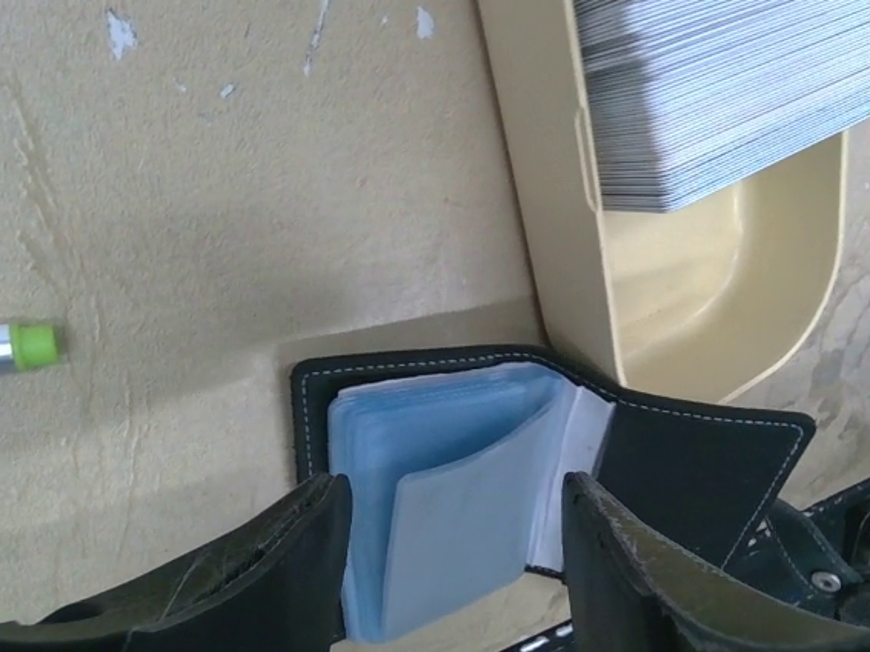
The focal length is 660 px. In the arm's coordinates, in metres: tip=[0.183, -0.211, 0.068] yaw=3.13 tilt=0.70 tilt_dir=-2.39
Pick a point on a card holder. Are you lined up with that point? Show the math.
Card holder: pixel (694, 460)
Where the gripper would land if it went straight down: (397, 433)
Gap right in the image: about 0.086 m
Gap up in the image: about -0.021 m
Image right, in the arm's axes = (cos(yaw), sin(yaw)) = (cos(3.13), sin(3.13)) = (-1.000, 0.012)
Image up, in the arm's axes = (-sin(yaw), cos(yaw)) = (-0.012, -1.000)
Move = gap right * image right + gap up * image up = 0.086 * (-1.000, 0.012) + (-0.021) * (-0.012, -1.000) = (-0.086, 0.022) m
Goal = tip + move = (0.183, -0.211) + (-0.086, 0.022) = (0.097, -0.189) m
Length of the move = sqrt((-0.086)^2 + 0.022^2) = 0.089 m
Lined up (within 0.02 m)? 0.089 >= 0.02, so no
